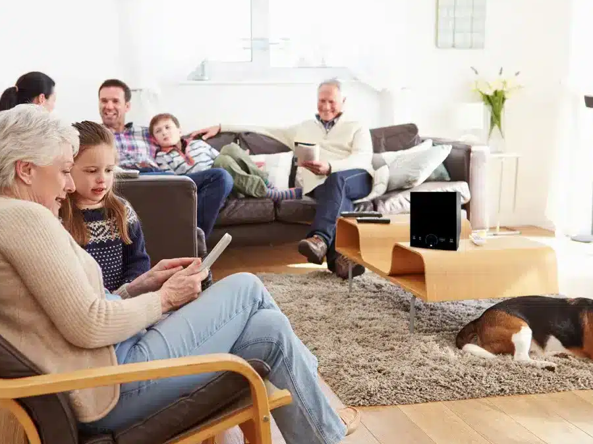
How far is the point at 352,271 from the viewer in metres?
4.83

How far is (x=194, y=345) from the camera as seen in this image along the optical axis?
6.98ft

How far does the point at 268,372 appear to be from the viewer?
2.07m

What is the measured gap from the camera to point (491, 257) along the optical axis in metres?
3.76

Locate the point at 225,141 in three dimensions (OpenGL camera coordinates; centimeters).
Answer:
(-50, 57, -609)

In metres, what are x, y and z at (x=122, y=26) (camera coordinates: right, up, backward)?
(-1.32, 1.48, -6.64)

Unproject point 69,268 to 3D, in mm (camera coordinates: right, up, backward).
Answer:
(-477, -97, -1835)

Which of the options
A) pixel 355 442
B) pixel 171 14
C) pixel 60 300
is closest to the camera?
pixel 60 300

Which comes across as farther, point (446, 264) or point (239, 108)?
point (239, 108)

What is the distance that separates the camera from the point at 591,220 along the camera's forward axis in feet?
22.7

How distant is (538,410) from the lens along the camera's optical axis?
3.00m

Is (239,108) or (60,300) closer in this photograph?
(60,300)

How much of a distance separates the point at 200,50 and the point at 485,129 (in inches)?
95.7

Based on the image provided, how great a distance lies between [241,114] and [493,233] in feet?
7.31

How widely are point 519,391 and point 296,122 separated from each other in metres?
4.23

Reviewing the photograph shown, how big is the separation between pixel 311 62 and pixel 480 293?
12.7ft

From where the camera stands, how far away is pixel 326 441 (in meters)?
2.19

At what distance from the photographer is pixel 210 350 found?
2.14m

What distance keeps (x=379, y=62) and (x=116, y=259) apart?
4778mm

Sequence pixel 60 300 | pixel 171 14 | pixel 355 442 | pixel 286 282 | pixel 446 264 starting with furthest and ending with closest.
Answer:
pixel 171 14 → pixel 286 282 → pixel 446 264 → pixel 355 442 → pixel 60 300

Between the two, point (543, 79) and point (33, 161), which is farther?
point (543, 79)

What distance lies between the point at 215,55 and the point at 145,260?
170 inches

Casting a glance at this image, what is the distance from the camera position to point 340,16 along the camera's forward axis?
712 cm
